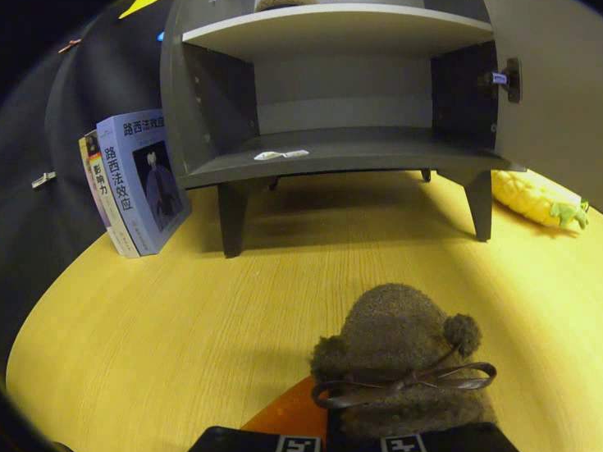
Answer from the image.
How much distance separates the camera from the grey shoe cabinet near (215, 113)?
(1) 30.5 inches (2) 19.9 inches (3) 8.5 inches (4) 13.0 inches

4

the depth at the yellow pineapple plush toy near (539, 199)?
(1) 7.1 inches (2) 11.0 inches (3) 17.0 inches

2

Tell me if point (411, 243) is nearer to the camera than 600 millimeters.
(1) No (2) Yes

2

